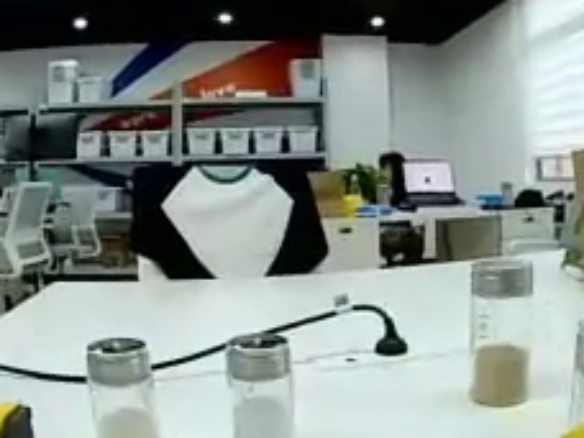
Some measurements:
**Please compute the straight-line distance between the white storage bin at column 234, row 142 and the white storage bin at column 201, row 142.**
32.1 cm

